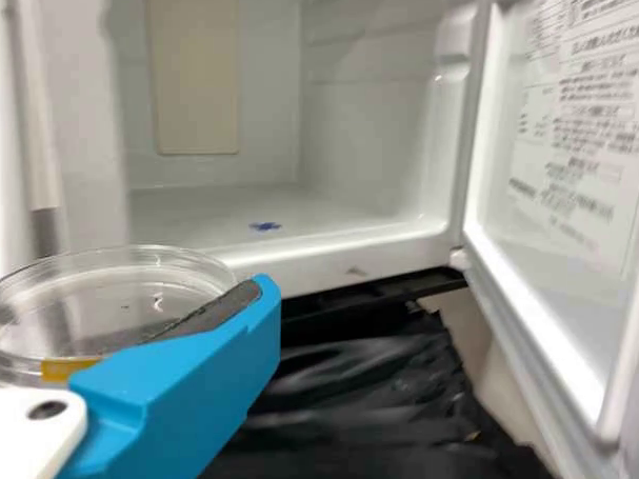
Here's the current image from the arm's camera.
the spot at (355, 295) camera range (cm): 36.4
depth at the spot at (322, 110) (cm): 48.4
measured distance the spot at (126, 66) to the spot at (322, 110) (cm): 18.8
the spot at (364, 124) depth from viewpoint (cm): 44.7
